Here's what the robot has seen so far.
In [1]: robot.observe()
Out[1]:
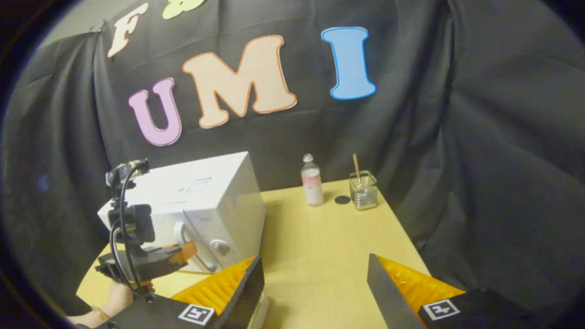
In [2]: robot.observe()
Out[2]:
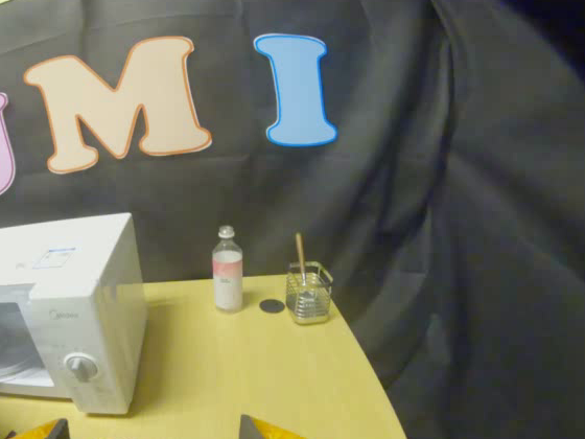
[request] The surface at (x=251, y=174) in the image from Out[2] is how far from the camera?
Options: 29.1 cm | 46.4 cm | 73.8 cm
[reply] 73.8 cm
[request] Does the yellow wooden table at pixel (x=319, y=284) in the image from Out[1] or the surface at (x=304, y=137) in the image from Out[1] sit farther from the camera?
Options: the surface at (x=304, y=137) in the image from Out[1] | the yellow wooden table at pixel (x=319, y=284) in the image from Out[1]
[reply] the surface at (x=304, y=137) in the image from Out[1]
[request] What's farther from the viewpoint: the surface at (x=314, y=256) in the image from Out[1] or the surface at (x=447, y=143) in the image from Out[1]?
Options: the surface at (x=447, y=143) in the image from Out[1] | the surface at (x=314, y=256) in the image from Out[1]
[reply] the surface at (x=447, y=143) in the image from Out[1]
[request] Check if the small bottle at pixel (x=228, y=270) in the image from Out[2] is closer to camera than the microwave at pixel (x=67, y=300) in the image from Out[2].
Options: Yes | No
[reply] No
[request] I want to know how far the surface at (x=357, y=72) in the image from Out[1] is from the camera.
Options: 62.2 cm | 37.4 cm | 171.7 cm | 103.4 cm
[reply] 62.2 cm
